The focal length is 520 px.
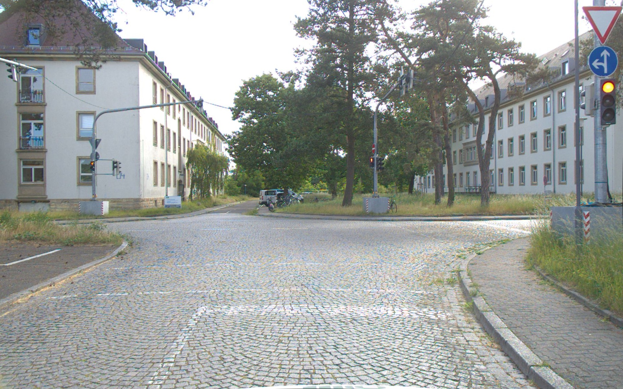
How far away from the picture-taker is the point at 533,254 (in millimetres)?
10367

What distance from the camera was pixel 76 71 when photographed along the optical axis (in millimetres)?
41861

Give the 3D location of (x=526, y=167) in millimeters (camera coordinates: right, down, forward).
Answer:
(24509, -2690, 61311)

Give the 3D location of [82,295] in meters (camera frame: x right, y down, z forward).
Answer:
(-3.73, 1.58, 8.34)

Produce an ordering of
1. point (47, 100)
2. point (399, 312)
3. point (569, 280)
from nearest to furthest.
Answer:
point (399, 312), point (569, 280), point (47, 100)

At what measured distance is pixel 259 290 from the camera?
821 cm

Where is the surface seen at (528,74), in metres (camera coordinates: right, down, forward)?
(11.80, -6.25, 29.22)

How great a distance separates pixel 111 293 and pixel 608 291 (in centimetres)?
709

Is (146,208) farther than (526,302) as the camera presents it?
Yes

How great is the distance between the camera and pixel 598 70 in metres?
10.4

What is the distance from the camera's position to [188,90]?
221ft

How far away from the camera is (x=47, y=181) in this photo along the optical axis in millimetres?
41621

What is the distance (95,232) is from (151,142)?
32.0m

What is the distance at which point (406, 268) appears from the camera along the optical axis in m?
10.8

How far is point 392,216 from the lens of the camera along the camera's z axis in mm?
30993

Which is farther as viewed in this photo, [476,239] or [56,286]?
[476,239]

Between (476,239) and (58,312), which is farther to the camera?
(476,239)

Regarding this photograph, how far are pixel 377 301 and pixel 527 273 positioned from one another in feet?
11.5

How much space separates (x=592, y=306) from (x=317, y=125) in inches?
1220

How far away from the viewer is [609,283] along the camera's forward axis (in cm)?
653

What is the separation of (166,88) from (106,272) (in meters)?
44.2

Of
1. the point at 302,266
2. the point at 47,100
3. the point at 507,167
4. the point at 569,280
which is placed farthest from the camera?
the point at 507,167

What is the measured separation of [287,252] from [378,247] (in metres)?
2.86
